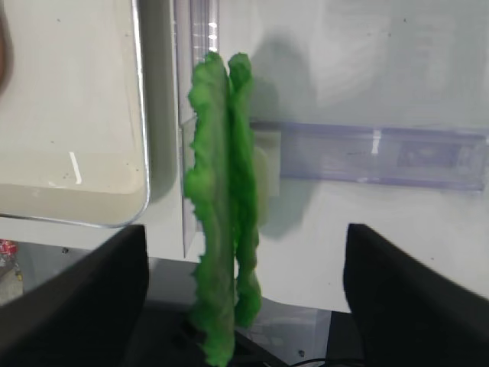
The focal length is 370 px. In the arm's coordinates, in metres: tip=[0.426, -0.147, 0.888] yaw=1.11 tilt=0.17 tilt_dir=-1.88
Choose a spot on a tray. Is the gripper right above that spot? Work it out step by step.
Tray: at (73, 147)
Where the gripper would land: (245, 248)
Gap right in the image ≈ -0.127 m
Gap up in the image ≈ -0.009 m (measured parallel to the ground, though from here the point appears above the landing spot)
Image right, in the arm's axes = (cos(yaw), sin(yaw)) = (cos(1.11), sin(1.11)) = (0.445, 0.896)
Image up, in the arm's axes = (-sin(yaw), cos(yaw)) = (-0.896, 0.445)
Move = gap right * image right + gap up * image up = -0.127 * (0.445, 0.896) + (-0.009) * (-0.896, 0.445) = (-0.048, -0.118) m
Goal = tip + move = (0.426, -0.147) + (-0.048, -0.118) = (0.378, -0.265) m
Length of the move = sqrt((-0.048)^2 + (-0.118)^2) = 0.127 m
Lined up (within 0.02 m)? 0.127 >= 0.02, so no
